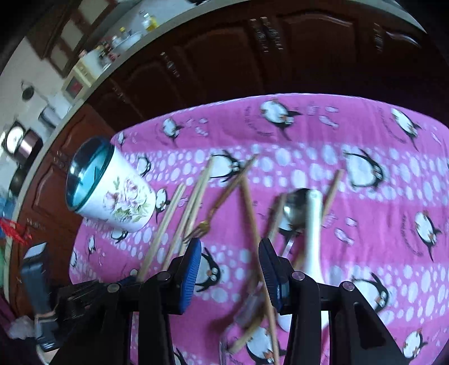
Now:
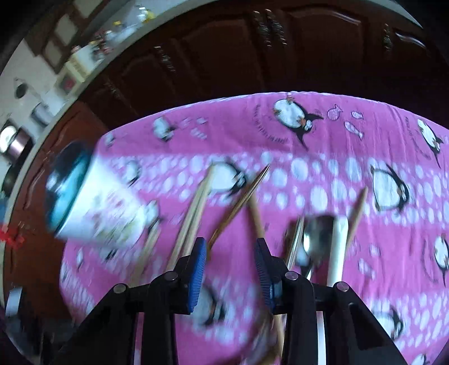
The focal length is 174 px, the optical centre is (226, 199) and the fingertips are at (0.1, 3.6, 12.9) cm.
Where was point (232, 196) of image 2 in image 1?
[228, 180]
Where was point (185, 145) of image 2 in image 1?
[189, 142]
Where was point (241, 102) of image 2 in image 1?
[235, 104]
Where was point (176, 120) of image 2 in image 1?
[181, 120]
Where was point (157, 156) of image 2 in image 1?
[165, 151]
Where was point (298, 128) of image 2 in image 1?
[281, 123]
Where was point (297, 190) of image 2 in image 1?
[281, 173]
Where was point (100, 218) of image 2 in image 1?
[118, 198]
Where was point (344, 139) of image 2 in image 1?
[320, 130]
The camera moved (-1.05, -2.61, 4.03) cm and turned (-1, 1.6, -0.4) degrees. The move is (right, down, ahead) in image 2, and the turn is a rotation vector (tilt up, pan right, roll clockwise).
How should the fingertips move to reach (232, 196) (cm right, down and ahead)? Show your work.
Match in image 1: (228, 180)
Lens distortion: small
Corrected for the turn = (228, 180) rotated by (1, -1.6, 0.4) degrees = (223, 177)
Disparity in y = 177 - 196 = -19 px
Pixels from centre = 177 - 199 = -22 px
Depth = (focal length * move down - pixels from centre * move ahead) / disparity = (174 * (-2.61) - (-22) * 4.03) / (-19) = (-454.14 - (-88.66)) / (-19) = -365.48 / (-19) = 19.2 cm
Right of the camera = (x - centre x) * depth / focal length = (232 - 226) * 19.2 / 174 = 0.7 cm
Down from the camera = (y - centre y) * depth / focal length = (196 - 199) * 19.2 / 174 = -0.3 cm
From the fingertips = (right, down, depth) - fingertips = (0.7, -0.3, 19.2) - (0.1, 3.6, 12.9) = (0.6, -3.9, 6.3) cm
Between the fingers? no
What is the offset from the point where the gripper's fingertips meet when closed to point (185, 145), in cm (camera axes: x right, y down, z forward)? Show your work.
Match in image 1: (189, 142)
Lens distortion: small
Corrected for the turn = (189, 142) rotated by (1, -1.6, 0.4) degrees = (184, 138)
Disparity in y = 138 - 145 = -7 px, too small to triangulate
Depth by eye ≈ 23.7 cm
Right of the camera ≈ -5.9 cm
Down from the camera ≈ -7.8 cm
From the fingertips = (right, down, depth) - fingertips = (-5.9, -7.8, 23.7) - (0.1, 3.6, 12.9) = (-6.0, -11.4, 10.8) cm
Between the fingers? no
